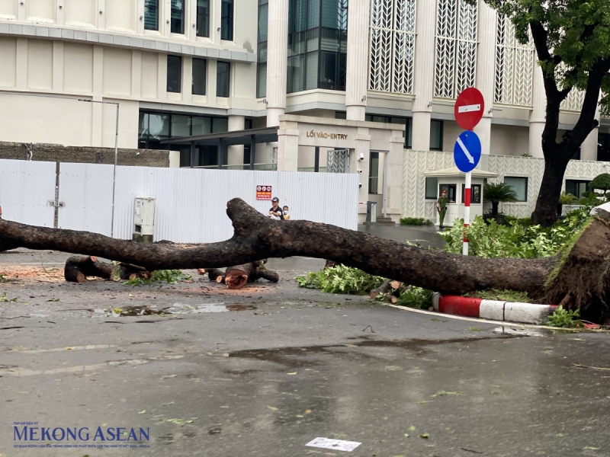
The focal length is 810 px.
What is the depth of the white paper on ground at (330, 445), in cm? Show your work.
Opposite edges: (309, 441), (357, 447)
True size: about 26.2 cm
Size in the image = sqrt((357 - 309)^2 + (447 - 441)^2) = 48 px
Depth = focal length * true size / size in the image = 810 * 26.2 / 48 = 442.1 cm
